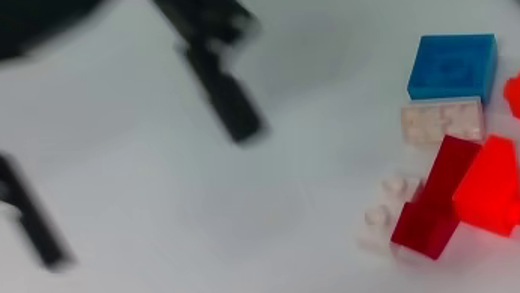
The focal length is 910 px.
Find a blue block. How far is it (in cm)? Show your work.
Pixel: (454, 67)
Endpoints: (415, 64), (495, 70)
Apparent size = √((495 - 415)² + (70 - 64)²) = 80 px
Real size ≈ 3.3 cm
Distance = focal length · real size / apparent size = 910 · 3.3 / 80 = 37.5 cm
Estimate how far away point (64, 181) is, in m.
0.436
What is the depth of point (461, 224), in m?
0.342
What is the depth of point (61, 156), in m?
0.449
